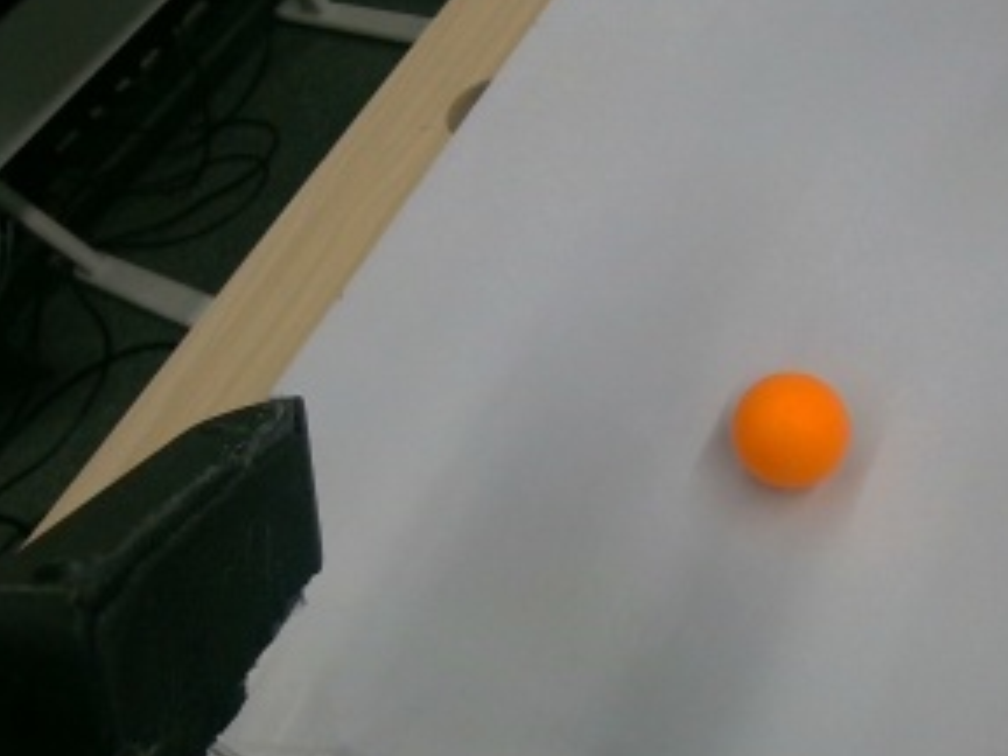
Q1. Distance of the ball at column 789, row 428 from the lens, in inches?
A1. 10.0 in

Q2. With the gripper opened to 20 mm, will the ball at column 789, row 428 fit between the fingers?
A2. no

